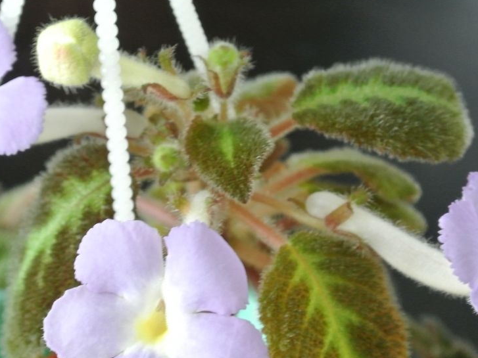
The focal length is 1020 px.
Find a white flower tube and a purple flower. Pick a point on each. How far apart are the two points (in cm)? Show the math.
White flower tube: pixel (392, 243), depth ≈ 15.6 cm
Purple flower: pixel (156, 328), depth ≈ 14.0 cm
Difference across the image ≈ 3.7 cm
Depth difference = 15.6 - 14.0 = 1.6 cm
Straight-line distance = √(difference across the image² + depth difference²) = √(3.7² + 1.6²) = 4.0 cm
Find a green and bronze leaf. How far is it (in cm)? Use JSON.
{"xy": [334, 340], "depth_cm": 15.0}
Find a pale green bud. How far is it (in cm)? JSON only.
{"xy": [67, 52], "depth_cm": 14.6}
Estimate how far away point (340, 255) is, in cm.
15.9
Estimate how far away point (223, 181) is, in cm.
14.7
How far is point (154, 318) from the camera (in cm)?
14.0
